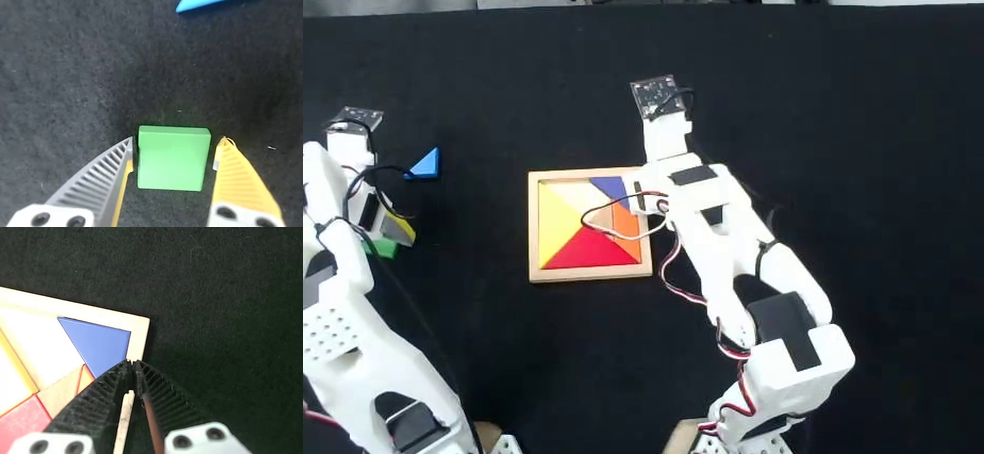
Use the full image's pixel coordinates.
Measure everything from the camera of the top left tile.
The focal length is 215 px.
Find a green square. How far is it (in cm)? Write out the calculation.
Location: (172, 157)
Opposite edges: (138, 157), (207, 159)
Size in the image = sqrt((207 - 138)^2 + (159 - 157)^2) = 69 px
Actual size: about 3.3 cm
Distance from the camera = focal length * actual size / size in the image = 215 * 3.3 / 69 = 10.3 cm
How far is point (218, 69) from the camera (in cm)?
9.5
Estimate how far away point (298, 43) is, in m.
0.090
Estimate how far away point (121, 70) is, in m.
0.099
